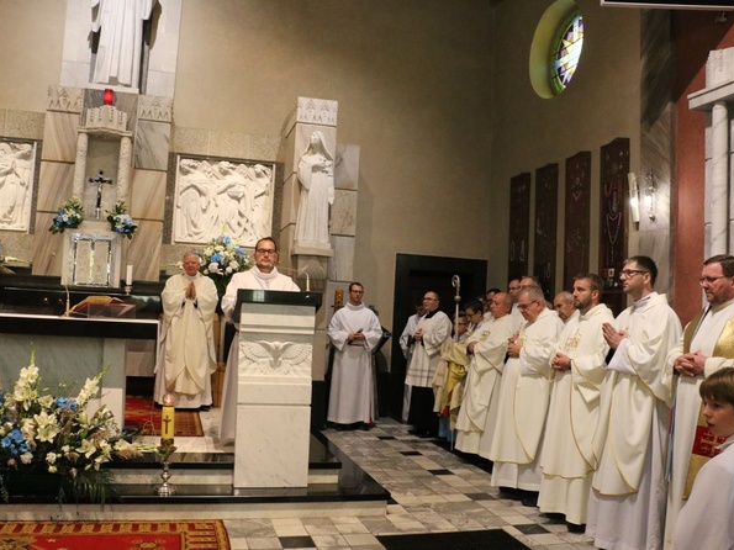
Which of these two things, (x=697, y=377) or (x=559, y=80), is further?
(x=559, y=80)

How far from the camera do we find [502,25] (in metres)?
11.5

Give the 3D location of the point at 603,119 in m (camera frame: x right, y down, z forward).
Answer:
(2.78, -1.83, 8.54)

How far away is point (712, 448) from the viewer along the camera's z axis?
3.91 metres

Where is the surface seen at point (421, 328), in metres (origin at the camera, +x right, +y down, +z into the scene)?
(0.69, 0.69, 9.23)

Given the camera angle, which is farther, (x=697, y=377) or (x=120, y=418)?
(x=120, y=418)

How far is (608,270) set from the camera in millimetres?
8008

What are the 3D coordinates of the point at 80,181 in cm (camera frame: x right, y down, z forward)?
(-361, -117, 902)

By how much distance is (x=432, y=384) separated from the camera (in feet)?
28.3

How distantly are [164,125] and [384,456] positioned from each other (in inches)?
212

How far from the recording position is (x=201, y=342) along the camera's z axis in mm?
8025

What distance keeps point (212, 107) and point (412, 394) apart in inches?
199

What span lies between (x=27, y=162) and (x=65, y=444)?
6419 mm

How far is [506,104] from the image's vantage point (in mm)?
11205

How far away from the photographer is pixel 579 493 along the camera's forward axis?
4.98 metres

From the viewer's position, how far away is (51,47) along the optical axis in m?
9.98

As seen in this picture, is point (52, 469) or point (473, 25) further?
point (473, 25)

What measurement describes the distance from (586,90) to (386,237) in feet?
11.9

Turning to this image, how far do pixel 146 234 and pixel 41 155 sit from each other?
179 cm

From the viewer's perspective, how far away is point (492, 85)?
11.7 metres

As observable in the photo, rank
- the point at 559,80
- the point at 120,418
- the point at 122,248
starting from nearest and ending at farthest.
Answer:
the point at 120,418, the point at 122,248, the point at 559,80

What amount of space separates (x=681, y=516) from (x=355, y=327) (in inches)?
290

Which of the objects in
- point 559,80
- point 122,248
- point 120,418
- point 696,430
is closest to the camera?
point 696,430
